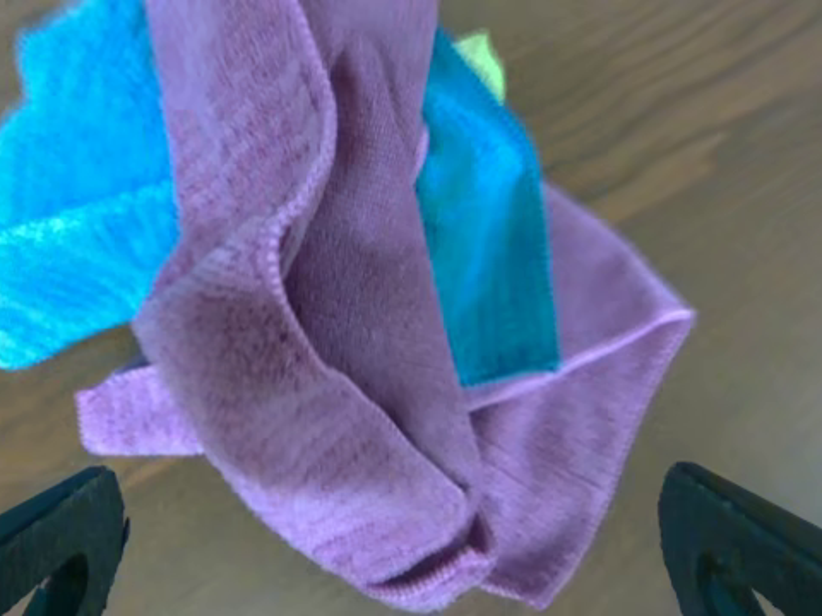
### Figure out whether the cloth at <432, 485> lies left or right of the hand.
right

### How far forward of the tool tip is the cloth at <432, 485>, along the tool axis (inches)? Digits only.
2.9

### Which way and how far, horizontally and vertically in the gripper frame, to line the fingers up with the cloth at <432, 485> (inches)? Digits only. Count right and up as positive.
0.6, -2.4

